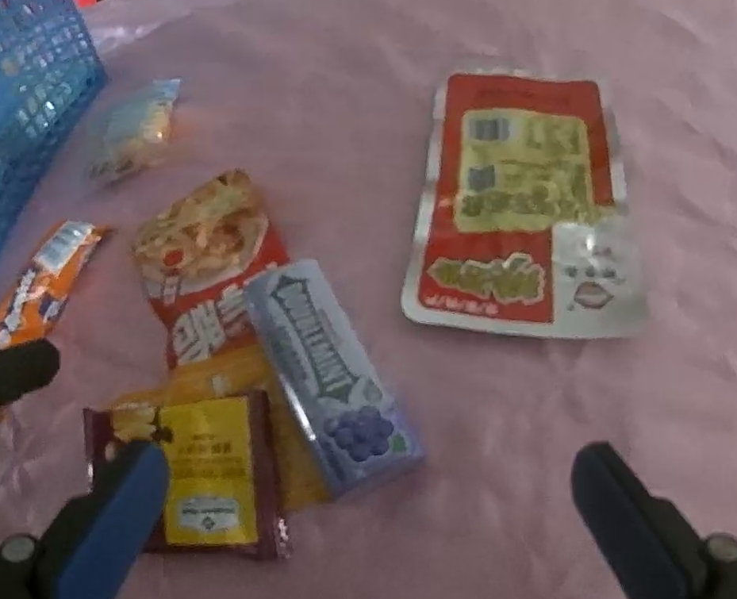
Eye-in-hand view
- measured depth of the point at 572,128: 19.4 cm
- measured depth of the point at 407,457: 12.9 cm
- measured depth of the point at 47,298: 18.4 cm
